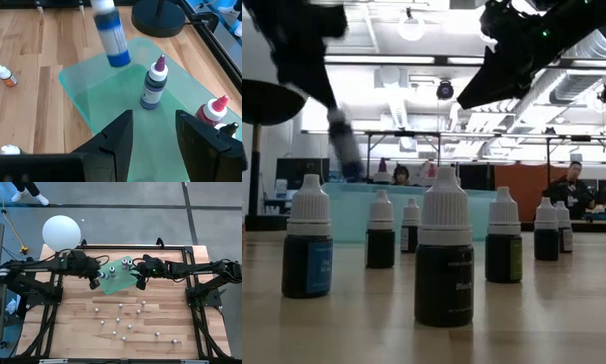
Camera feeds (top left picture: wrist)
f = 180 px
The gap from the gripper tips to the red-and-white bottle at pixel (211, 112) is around 14.4 cm.
